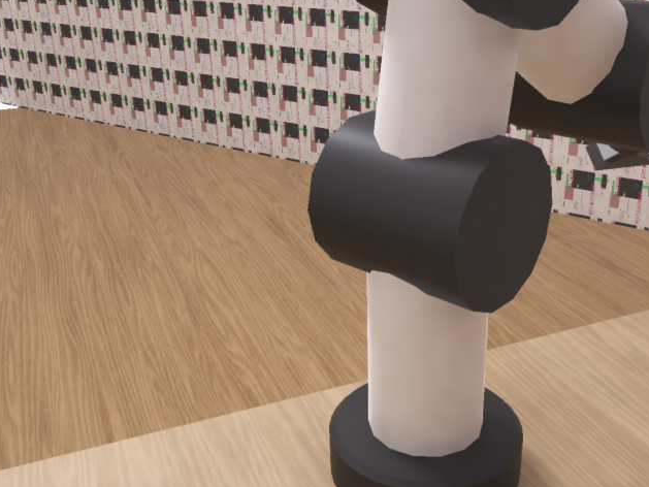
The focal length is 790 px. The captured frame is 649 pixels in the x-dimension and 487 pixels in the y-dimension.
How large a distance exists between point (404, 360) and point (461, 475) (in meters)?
0.071

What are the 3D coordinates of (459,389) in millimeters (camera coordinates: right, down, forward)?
(74, 80, 428)

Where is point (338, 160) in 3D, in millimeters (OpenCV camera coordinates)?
(8, -43, 408)

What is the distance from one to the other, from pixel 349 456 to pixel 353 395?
58 millimetres

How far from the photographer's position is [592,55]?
429 mm

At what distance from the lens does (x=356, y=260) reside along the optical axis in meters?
0.419

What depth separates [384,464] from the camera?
1.432ft

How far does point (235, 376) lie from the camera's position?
6.160 ft

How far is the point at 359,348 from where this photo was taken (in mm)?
1974

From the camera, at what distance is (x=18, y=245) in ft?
8.737

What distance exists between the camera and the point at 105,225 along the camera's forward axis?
2802mm

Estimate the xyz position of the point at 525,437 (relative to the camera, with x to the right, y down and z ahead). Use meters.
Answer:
(0.131, 0.127, 0.509)

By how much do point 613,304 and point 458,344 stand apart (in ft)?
6.128

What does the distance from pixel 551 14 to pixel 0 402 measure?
1736 millimetres

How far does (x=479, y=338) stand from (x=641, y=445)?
159 millimetres

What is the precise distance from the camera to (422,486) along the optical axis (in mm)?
422

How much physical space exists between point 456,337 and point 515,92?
17.3 cm

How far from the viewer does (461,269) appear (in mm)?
366
